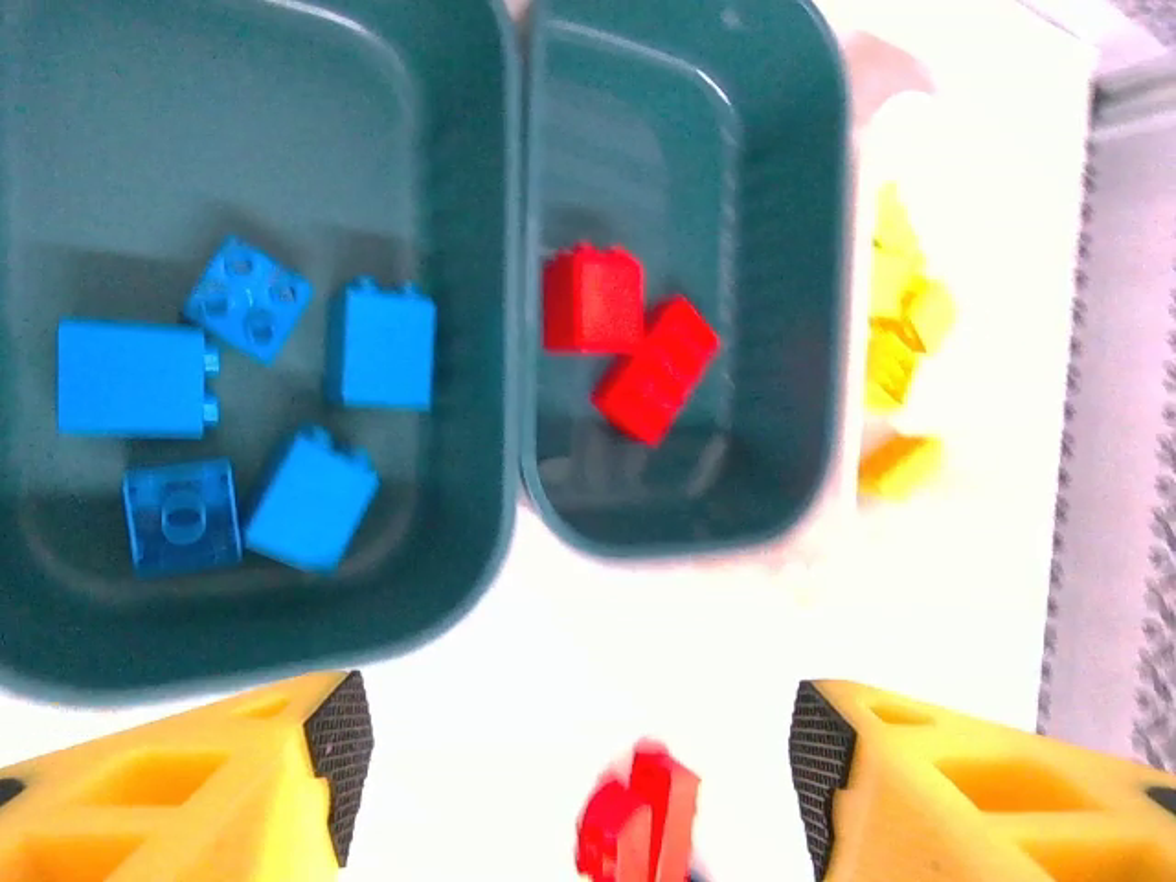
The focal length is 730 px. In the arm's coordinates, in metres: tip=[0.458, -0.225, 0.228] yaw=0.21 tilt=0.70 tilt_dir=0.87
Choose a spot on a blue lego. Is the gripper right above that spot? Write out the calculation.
Blue lego: pixel (133, 381)
Spot straight below the gripper: (289, 525)
Error right in the image ≈ -0.044 m
Error up in the image ≈ 0.047 m
Image right, in the arm's axes = (cos(yaw), sin(yaw)) = (cos(0.21), sin(0.21)) = (0.978, 0.208)
Image up, in the arm's axes = (-sin(yaw), cos(yaw)) = (-0.208, 0.978)
Move = error right × image right + error up × image up = -0.044 × (0.978, 0.208) + 0.047 × (-0.208, 0.978) = (-0.053, 0.037) m
New position = tip + move = (0.458, -0.225) + (-0.053, 0.037) = (0.405, -0.188) m
Distance to move = √((-0.053)² + 0.037²) = 0.065 m
Lined up (within 0.02 m)? 0.065 ≥ 0.02, so no
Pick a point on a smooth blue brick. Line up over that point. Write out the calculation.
Smooth blue brick: pixel (381, 331)
Spot straight below the gripper: (289, 525)
Error right in the image ≈ 0.031 m
Error up in the image ≈ 0.066 m
Image right, in the arm's axes = (cos(yaw), sin(yaw)) = (cos(0.21), sin(0.21)) = (0.978, 0.208)
Image up, in the arm's axes = (-sin(yaw), cos(yaw)) = (-0.208, 0.978)
Move = error right × image right + error up × image up = 0.031 × (0.978, 0.208) + 0.066 × (-0.208, 0.978) = (0.017, 0.071) m
New position = tip + move = (0.458, -0.225) + (0.017, 0.071) = (0.475, -0.154) m
Distance to move = √(0.017² + 0.071²) = 0.073 m
Lined up before the move (within 0.02 m)? 0.073 ≥ 0.02, so no
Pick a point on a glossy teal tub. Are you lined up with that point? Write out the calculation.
Glossy teal tub: pixel (688, 124)
Spot straight below the gripper: (289, 525)
Error right in the image ≈ 0.195 m
Error up in the image ≈ 0.181 m
Image right, in the arm's axes = (cos(yaw), sin(yaw)) = (cos(0.21), sin(0.21)) = (0.978, 0.208)
Image up, in the arm's axes = (-sin(yaw), cos(yaw)) = (-0.208, 0.978)
Move = error right × image right + error up × image up = 0.195 × (0.978, 0.208) + 0.181 × (-0.208, 0.978) = (0.153, 0.218) m
New position = tip + move = (0.458, -0.225) + (0.153, 0.218) = (0.611, -0.007) m
Distance to move = √(0.153² + 0.218²) = 0.266 m
Lined up (within 0.02 m)? 0.266 ≥ 0.02, so no
